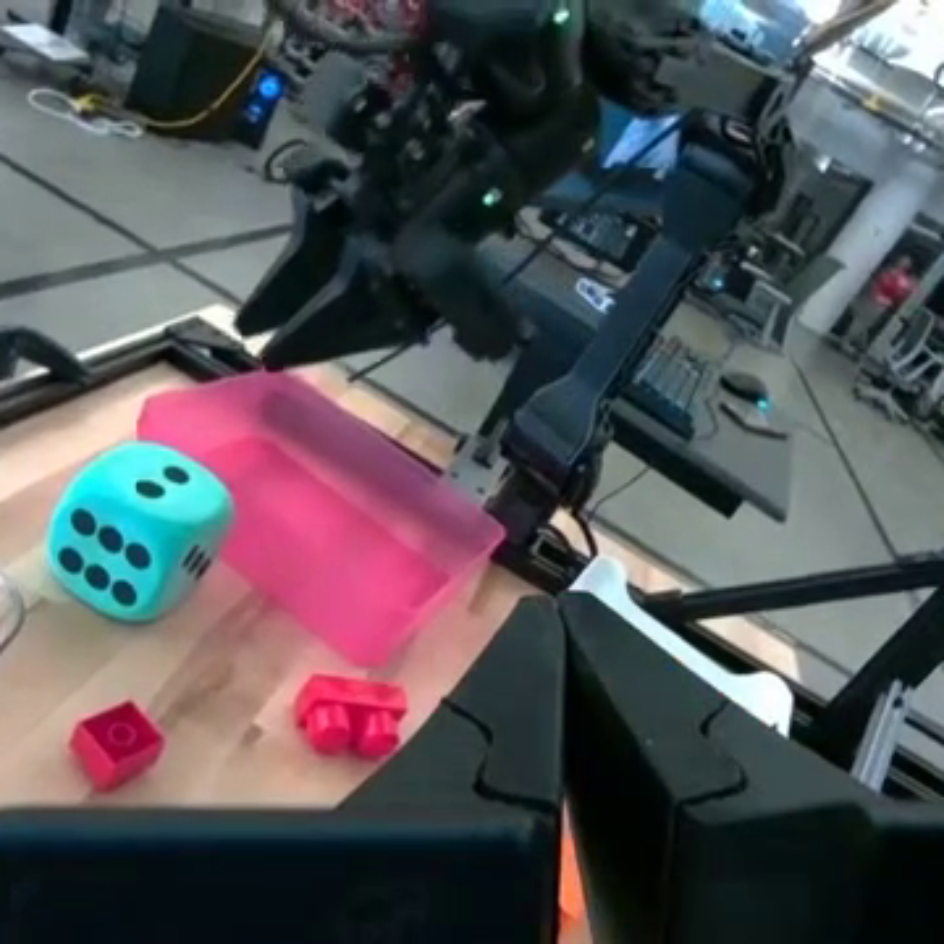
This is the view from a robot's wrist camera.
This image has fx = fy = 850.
With respect to the gripper tips, the lateral displacement of the teal die is 20 centimetres to the left.
In the gripper's forward direction, the gap from the tips to the teal die measures 35 centimetres.
